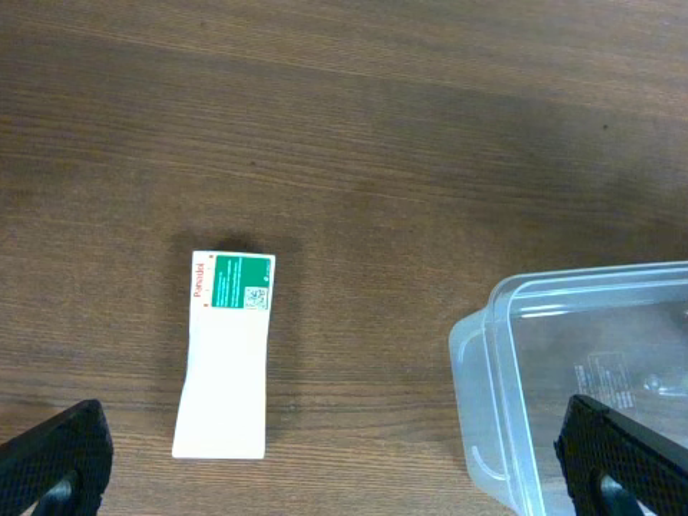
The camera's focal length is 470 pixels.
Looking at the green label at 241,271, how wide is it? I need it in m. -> roughly 0.034m
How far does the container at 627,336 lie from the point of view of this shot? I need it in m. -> roughly 0.341m
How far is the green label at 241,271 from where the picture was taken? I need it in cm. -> roughly 28.7cm
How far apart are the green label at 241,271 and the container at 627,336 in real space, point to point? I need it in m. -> roughly 0.282m
